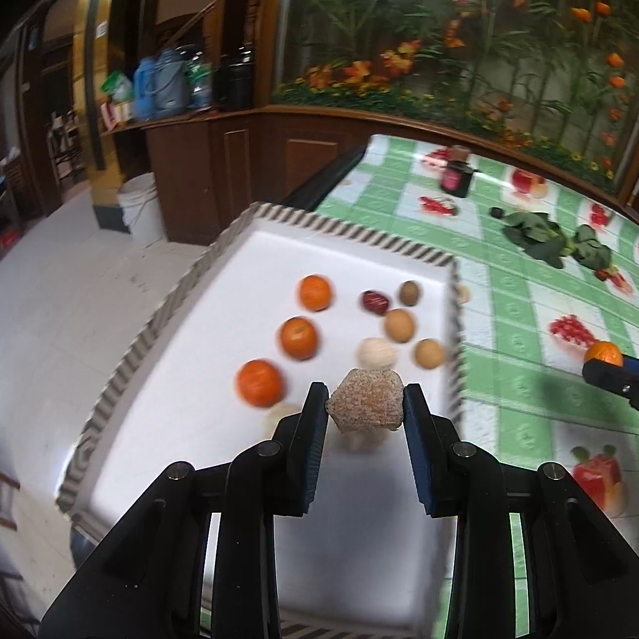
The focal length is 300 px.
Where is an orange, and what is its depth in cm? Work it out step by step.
Location: (259, 382)
Edge pixels: (243, 365), (278, 402)
Apparent size = sqrt((278 - 243)^2 + (402 - 365)^2) = 51 px
Real size: about 3.3 cm
Depth = focal length * real size / apparent size = 300 * 3.3 / 51 = 19.4 cm
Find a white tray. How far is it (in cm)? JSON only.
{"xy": [361, 564], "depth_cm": 13.7}
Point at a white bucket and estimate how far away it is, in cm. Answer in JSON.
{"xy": [139, 203], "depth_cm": 126.6}
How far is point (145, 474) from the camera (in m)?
0.14
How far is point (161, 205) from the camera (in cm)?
130.4
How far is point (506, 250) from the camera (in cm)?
40.1
